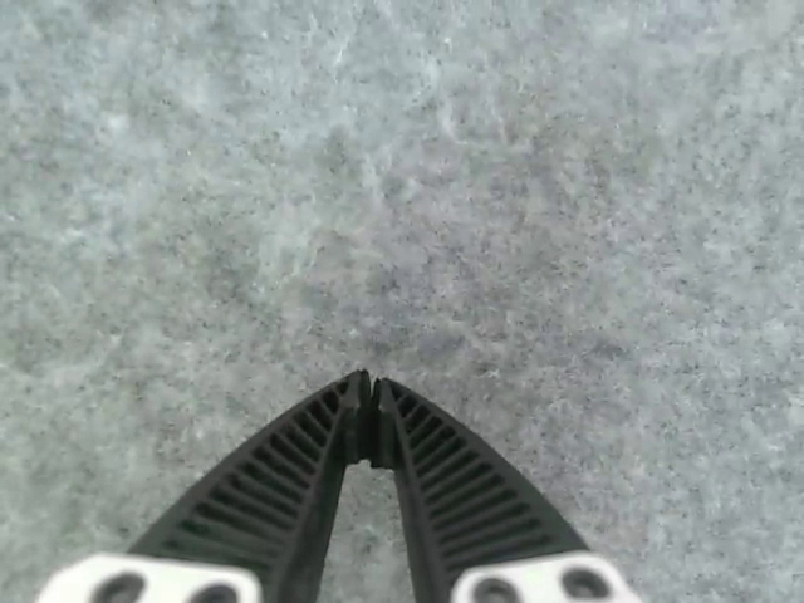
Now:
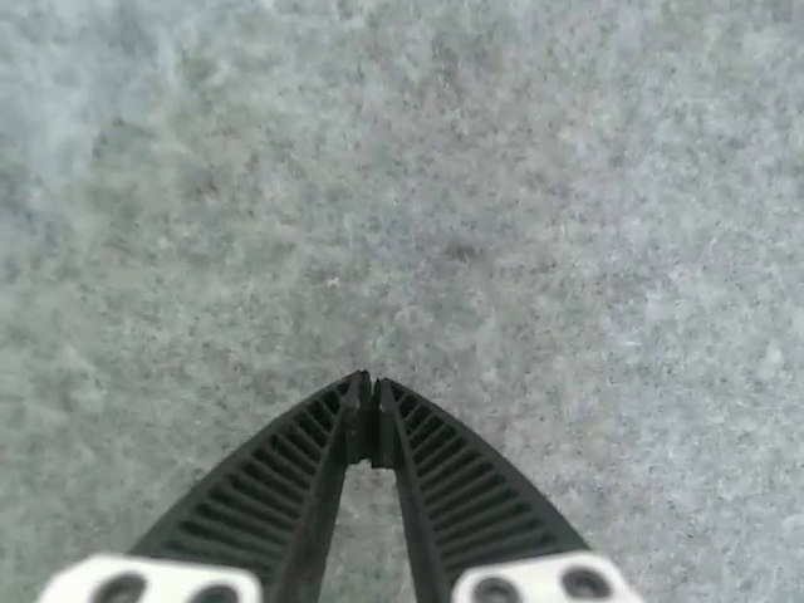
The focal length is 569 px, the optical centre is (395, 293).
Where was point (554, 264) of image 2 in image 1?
[699, 366]
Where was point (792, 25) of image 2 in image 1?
out of view
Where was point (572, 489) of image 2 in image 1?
[713, 588]
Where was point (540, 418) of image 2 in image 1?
[684, 516]
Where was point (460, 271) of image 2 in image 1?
[608, 369]
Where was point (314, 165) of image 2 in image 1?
[479, 267]
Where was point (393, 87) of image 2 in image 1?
[551, 199]
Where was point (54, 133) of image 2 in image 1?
[274, 238]
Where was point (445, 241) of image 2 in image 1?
[594, 340]
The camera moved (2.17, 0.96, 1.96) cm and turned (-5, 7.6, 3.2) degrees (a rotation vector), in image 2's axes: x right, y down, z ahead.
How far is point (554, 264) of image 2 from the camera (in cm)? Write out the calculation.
Match in image 1: (699, 366)
Lens distortion: small
With the camera's turn undone = (699, 366) rotated by (5, -7.6, -3.2) degrees = (608, 299)
Shift in x = 608 - 554 = 54 px
Pixels from centre = 608 - 395 = 213 px
Depth = (focal length × move right - pixels from centre × move ahead) / shift = (569 × 2.17 - 213 × 1.96) / 54 = (1234.73 - 417.48) / 54 = 817.25 / 54 = 15.1 cm
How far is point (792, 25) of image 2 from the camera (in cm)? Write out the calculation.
Match in image 1: out of view, so can't triangulate
Depth by eye ≈ 19.3 cm
